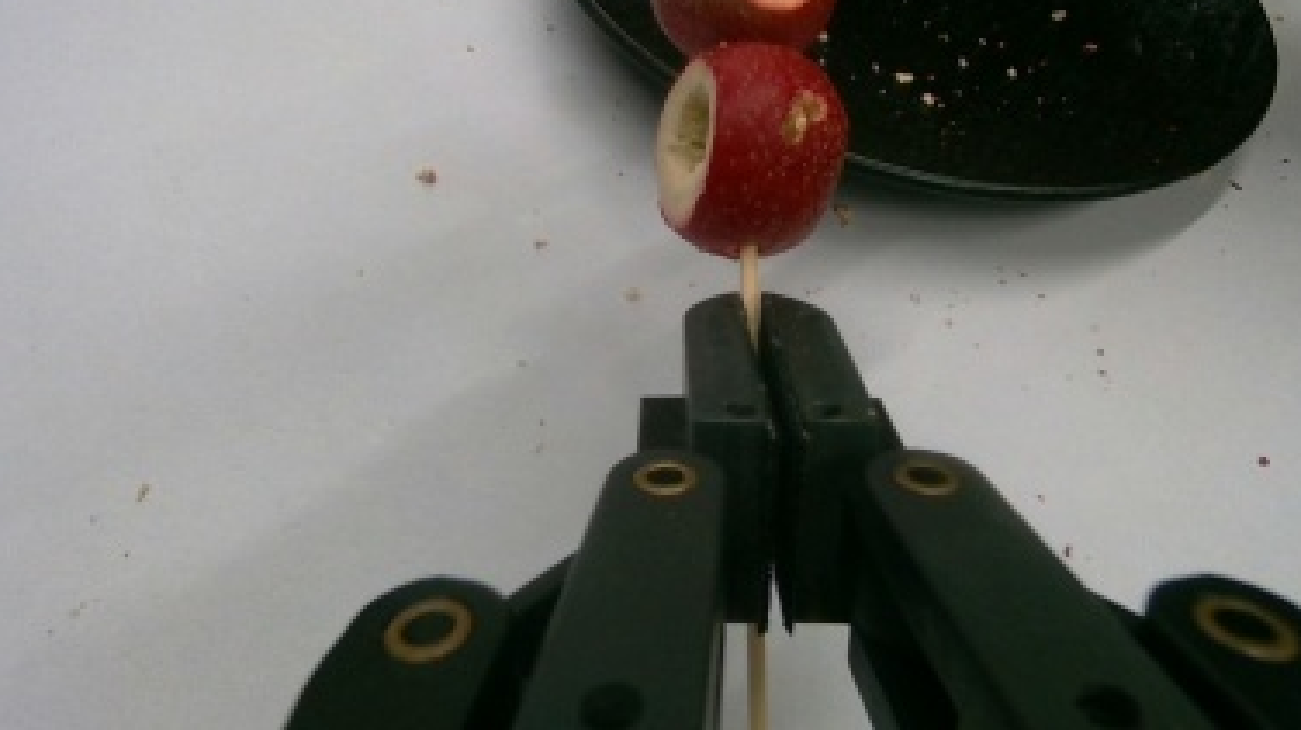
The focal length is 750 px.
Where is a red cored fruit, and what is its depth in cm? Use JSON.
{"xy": [752, 119], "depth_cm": 8.4}
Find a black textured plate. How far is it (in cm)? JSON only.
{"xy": [1043, 53], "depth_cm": 21.2}
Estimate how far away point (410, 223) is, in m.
0.164
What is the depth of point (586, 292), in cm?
15.9
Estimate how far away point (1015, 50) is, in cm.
21.2
